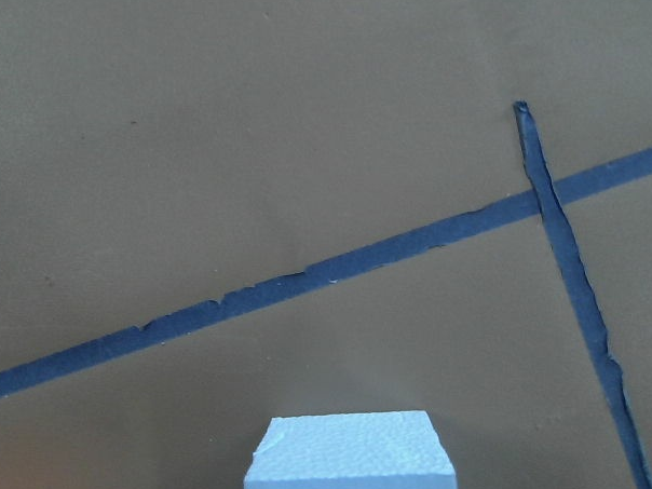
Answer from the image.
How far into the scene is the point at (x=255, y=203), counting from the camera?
19.8 cm

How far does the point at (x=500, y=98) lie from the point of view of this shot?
19.5 cm

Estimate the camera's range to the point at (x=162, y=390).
19.8 cm

